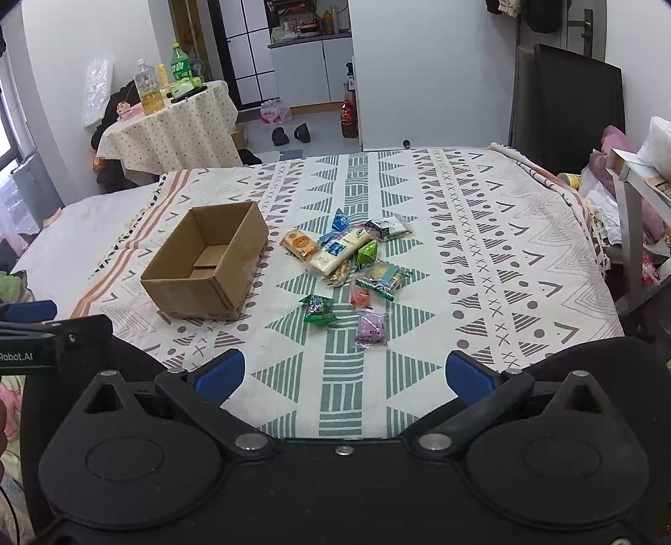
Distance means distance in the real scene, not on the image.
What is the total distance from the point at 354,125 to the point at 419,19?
964 millimetres

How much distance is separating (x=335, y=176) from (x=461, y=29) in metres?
1.296

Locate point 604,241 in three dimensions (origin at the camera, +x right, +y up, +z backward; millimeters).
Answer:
(591, 77, -526)

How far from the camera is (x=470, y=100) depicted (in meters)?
1.499

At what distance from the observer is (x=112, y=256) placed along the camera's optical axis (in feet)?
2.198

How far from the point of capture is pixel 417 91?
1.507 metres

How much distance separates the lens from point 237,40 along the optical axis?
2542 mm

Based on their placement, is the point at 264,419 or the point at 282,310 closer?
the point at 264,419

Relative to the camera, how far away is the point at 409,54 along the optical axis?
1.349m

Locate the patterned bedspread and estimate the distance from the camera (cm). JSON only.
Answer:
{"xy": [482, 252], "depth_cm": 52.1}

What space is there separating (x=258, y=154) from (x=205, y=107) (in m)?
1.174

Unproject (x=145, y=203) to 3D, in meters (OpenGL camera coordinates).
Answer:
(-0.653, 0.234, -0.855)

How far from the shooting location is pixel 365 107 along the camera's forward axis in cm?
161.7

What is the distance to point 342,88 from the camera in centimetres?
254.3

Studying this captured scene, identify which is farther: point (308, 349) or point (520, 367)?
point (308, 349)

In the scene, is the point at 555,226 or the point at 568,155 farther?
the point at 568,155

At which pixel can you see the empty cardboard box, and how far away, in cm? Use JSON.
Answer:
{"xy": [201, 268], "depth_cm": 56.8}

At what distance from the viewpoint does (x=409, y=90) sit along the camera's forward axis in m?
1.510

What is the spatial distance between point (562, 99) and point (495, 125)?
3.599 feet
